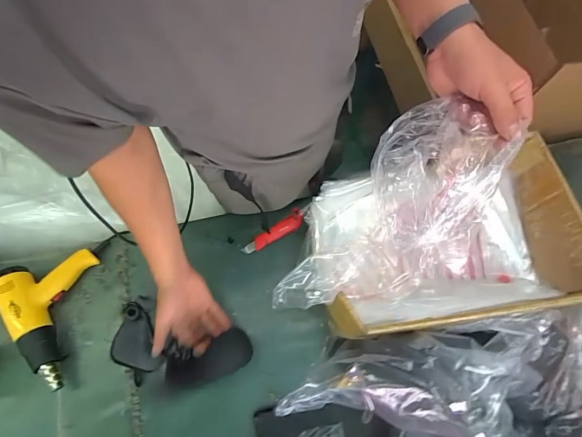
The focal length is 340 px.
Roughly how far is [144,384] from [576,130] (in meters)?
1.186

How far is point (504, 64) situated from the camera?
38.8 centimetres

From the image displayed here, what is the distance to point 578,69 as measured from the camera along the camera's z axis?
848 mm

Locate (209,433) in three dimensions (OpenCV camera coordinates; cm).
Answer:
(-16.1, 42.4, 65.4)

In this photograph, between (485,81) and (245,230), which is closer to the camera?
(485,81)

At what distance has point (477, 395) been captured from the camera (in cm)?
44.0

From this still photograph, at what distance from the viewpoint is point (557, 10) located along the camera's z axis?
1.029 meters

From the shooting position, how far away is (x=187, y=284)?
2.004 ft

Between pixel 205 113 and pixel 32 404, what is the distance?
793 mm

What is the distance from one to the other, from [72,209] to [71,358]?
0.325 metres

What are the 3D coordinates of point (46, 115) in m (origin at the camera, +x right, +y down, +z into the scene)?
(-0.177, -0.074, 0.243)

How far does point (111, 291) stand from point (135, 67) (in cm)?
65.4

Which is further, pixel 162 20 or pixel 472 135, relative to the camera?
pixel 472 135

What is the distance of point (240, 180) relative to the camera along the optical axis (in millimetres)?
569

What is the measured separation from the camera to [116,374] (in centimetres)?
69.2

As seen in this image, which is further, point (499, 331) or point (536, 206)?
point (536, 206)

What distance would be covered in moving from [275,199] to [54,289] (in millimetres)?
519

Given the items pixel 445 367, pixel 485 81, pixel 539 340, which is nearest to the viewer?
pixel 485 81

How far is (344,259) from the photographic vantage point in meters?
0.670

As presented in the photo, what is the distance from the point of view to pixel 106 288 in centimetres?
75.5

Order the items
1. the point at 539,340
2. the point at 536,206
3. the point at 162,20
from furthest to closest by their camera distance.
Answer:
the point at 536,206
the point at 539,340
the point at 162,20

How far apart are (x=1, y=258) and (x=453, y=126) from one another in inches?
42.23

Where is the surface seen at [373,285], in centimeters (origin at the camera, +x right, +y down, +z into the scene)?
(15.4, 12.7, 65.2)
